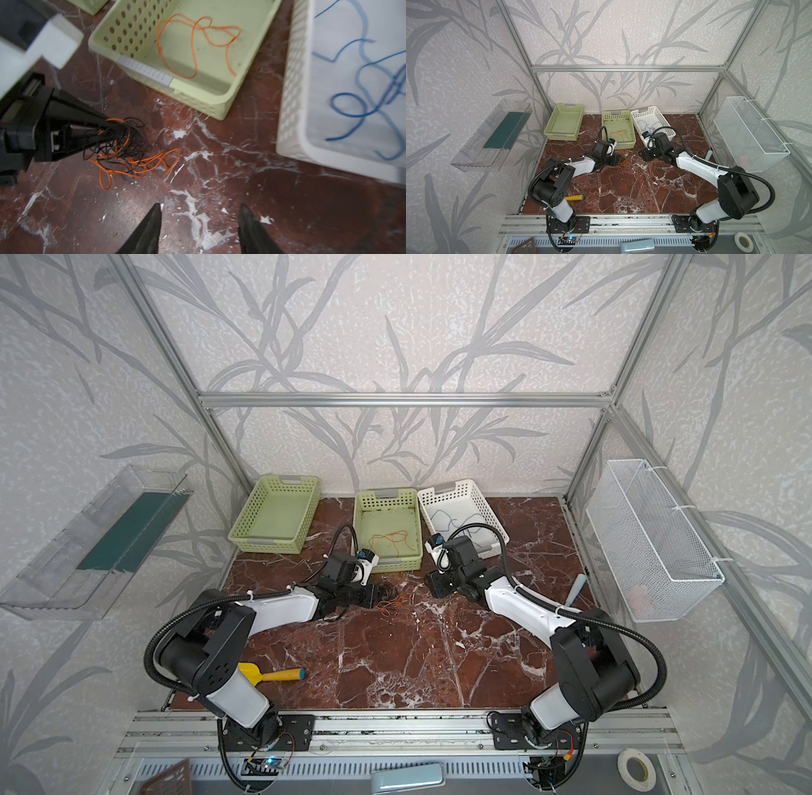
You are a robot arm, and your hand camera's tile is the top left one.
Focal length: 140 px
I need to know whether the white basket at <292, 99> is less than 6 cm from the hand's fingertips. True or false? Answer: False
